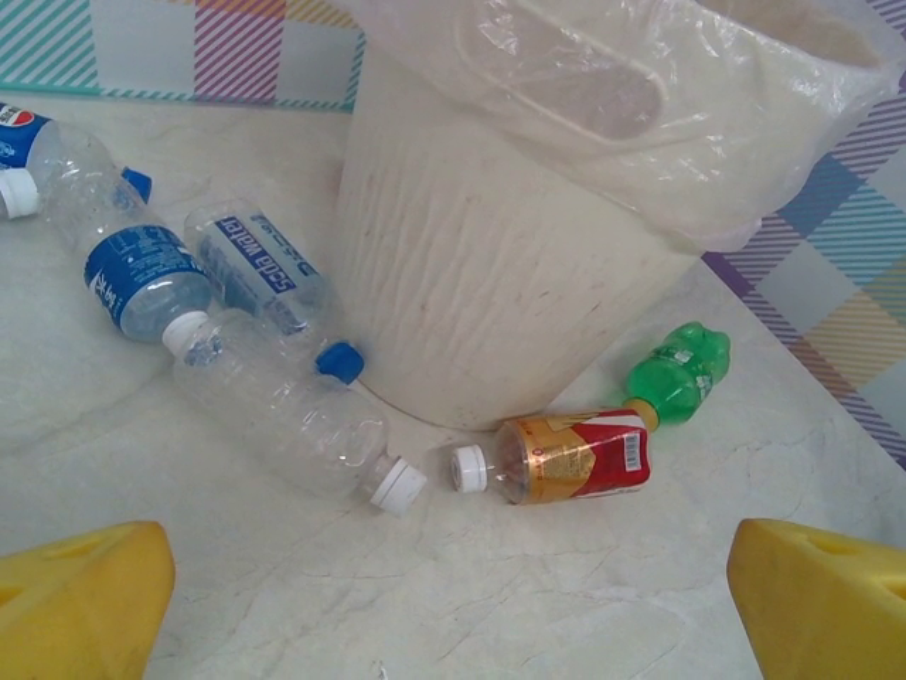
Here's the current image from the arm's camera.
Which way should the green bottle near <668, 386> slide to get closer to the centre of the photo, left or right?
Left
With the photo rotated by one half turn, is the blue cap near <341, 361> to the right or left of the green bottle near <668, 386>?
Right
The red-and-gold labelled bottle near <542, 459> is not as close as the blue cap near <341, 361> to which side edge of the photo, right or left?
Left
